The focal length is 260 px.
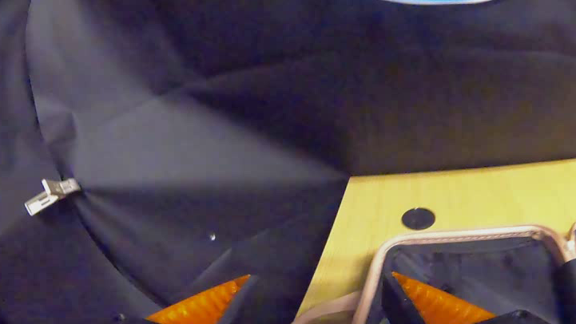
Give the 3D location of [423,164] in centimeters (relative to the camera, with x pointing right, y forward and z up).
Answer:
(23.3, 39.9, -0.5)

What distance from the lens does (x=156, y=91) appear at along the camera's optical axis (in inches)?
13.94

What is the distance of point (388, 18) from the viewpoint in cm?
22.0

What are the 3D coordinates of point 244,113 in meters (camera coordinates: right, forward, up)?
(-0.069, 0.386, 0.084)

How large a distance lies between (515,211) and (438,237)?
0.193 meters

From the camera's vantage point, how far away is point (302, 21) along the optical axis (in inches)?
9.82

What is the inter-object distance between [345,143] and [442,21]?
0.257 metres

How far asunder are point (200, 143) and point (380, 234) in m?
0.325

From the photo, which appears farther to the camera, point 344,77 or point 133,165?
point 133,165

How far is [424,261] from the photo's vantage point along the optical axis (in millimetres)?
240

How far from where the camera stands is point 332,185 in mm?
494

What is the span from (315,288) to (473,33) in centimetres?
42.0

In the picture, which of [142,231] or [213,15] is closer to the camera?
[213,15]

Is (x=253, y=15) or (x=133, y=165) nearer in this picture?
(x=253, y=15)

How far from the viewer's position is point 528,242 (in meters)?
0.191

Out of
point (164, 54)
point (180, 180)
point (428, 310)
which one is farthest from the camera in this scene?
point (180, 180)

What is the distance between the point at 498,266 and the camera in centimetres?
19.4

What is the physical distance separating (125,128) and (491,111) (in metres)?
0.544

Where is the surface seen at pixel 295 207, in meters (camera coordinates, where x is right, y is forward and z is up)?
(0.013, 0.481, -0.098)

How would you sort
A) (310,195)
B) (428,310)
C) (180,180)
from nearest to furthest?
(428,310)
(180,180)
(310,195)

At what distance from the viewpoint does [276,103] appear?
35.9 cm

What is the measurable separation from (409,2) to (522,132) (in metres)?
0.285

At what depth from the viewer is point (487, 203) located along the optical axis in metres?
0.320
